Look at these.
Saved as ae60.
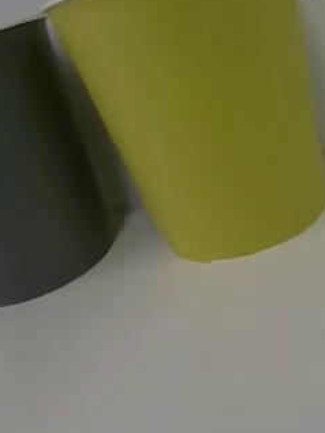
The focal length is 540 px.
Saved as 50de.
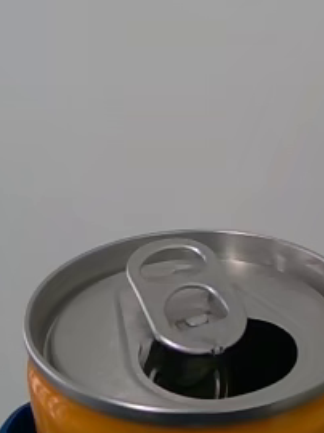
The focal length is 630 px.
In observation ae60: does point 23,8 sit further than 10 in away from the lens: Yep
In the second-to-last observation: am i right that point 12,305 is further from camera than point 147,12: Yep
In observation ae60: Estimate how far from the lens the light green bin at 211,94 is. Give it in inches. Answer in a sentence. The z-distance from the camera to the light green bin at 211,94 is 15.1 in.
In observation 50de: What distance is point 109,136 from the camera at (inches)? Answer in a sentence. As far as I can tell, point 109,136 is 14.5 in from the camera.
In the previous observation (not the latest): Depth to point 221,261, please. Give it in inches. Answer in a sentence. Seen from the camera, point 221,261 lies at a depth of 17.6 in.
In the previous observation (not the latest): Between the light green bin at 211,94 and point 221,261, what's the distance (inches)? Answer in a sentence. Taking depth into account, the light green bin at 211,94 and point 221,261 are 5.6 in apart.
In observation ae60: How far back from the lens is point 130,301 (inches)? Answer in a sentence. Seen from the camera, point 130,301 lies at a depth of 17.5 in.
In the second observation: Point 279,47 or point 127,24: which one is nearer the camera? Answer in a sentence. Looking at point 279,47 and point 127,24, what sits nearer the lens is point 279,47.
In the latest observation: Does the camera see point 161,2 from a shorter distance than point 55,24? Yep
